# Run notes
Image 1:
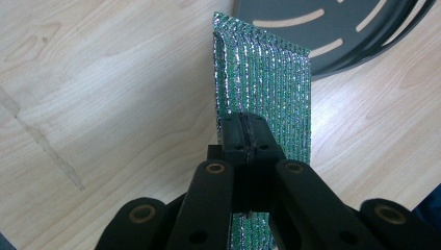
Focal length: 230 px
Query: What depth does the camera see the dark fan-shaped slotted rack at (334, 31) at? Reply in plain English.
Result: Somewhere near 25.8cm.
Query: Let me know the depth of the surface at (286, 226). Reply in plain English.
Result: 7.1cm from the camera.
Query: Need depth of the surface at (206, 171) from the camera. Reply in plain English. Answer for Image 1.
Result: It's 7.3cm away.
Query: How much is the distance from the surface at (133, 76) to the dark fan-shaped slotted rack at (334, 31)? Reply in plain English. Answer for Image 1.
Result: Close to 22.9cm.
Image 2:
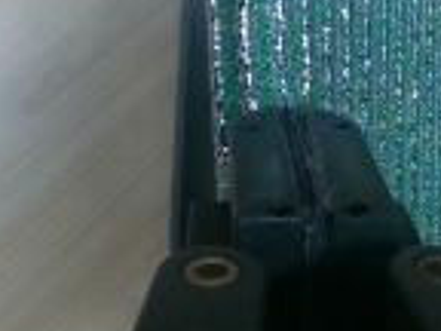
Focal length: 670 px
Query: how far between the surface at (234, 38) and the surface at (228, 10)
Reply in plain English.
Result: It's about 0.6cm.
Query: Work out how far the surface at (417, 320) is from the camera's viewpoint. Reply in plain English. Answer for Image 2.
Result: Roughly 6.7cm from the viewpoint.
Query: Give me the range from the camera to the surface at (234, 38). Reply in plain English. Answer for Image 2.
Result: The surface at (234, 38) sits about 12.9cm away.
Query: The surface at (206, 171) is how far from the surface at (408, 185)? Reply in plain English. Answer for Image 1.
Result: 31.0cm
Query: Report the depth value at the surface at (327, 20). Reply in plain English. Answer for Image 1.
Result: 25.8cm or so.
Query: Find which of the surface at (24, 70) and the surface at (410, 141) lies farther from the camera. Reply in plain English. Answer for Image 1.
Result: The surface at (410, 141) is farther.
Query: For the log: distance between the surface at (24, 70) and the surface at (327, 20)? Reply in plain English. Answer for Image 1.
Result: Just about 32.2cm.
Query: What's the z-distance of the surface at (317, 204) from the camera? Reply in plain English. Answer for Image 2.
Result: The surface at (317, 204) sits about 8.7cm away.
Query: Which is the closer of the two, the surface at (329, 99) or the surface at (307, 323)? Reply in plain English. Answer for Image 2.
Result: That would be the surface at (307, 323).
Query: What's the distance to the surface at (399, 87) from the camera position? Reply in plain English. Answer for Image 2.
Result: Estimated at 16.2cm.
